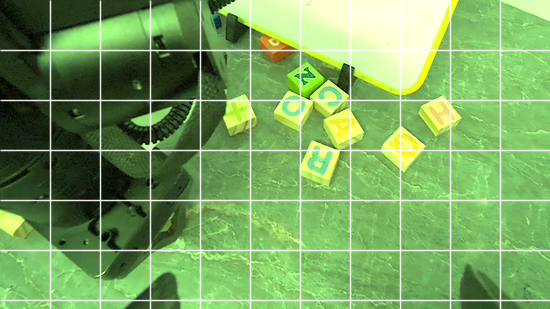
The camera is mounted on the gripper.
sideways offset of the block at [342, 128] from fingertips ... 0.02 metres to the right
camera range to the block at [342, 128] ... 0.32 metres
